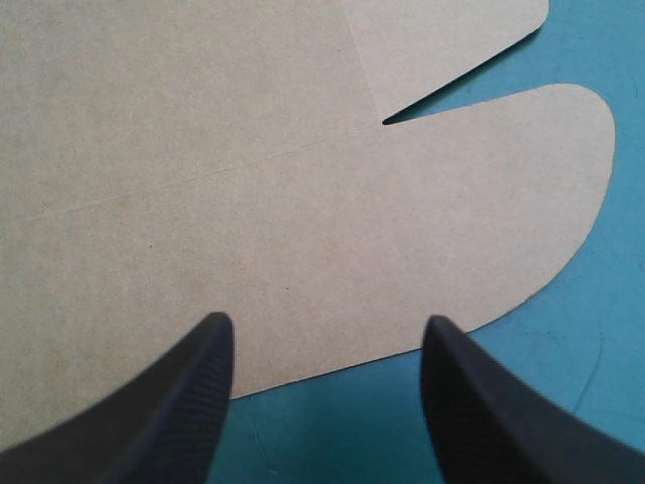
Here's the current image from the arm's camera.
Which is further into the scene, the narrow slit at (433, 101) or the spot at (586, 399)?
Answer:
Probably the narrow slit at (433, 101).
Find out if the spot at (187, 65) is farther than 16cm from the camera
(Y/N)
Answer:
Y
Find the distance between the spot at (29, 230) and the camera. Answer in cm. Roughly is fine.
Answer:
23cm from the camera.
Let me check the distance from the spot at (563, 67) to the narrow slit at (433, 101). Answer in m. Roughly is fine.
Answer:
I'd say 0.06m.
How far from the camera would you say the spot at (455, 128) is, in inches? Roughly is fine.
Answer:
I'd say 9in.
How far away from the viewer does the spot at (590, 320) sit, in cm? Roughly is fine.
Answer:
Depth: 20cm.
